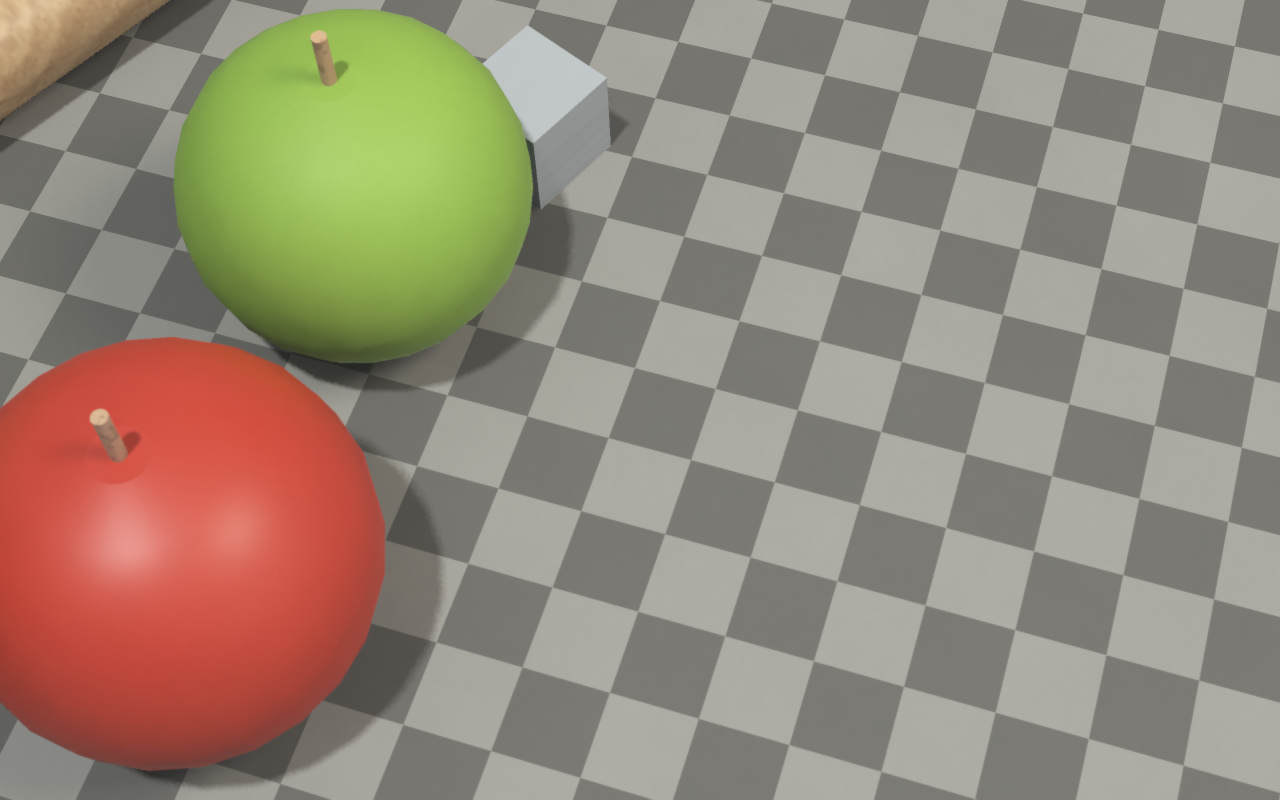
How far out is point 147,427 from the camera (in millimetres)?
267

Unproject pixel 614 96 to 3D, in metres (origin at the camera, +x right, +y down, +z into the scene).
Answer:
(-0.005, -0.059, 0.373)

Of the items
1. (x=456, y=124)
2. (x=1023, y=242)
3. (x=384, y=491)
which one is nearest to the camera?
(x=456, y=124)

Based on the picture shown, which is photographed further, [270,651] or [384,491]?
[384,491]

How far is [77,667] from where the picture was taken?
262mm

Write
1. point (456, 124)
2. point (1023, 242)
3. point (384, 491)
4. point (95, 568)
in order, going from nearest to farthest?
point (95, 568)
point (456, 124)
point (384, 491)
point (1023, 242)

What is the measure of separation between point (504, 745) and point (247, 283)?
0.084m

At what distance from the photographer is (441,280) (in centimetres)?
30.9

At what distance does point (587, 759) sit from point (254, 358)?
8.1 cm

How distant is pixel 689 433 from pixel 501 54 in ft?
0.260

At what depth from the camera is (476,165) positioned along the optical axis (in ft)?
1.010

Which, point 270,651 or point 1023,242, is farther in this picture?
point 1023,242

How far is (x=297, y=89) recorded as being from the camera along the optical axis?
0.303 metres

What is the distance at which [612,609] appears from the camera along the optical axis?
0.317 metres

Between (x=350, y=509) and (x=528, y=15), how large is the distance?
0.141 metres

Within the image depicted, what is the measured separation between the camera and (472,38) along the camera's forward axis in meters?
0.381

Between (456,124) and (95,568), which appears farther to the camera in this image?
(456,124)

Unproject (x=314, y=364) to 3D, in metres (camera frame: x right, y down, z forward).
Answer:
(-0.058, -0.006, 0.343)

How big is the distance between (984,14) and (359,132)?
0.142 meters

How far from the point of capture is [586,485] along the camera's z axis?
329mm

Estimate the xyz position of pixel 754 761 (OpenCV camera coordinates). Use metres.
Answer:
(0.018, 0.057, 0.303)

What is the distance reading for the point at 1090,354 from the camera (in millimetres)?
340
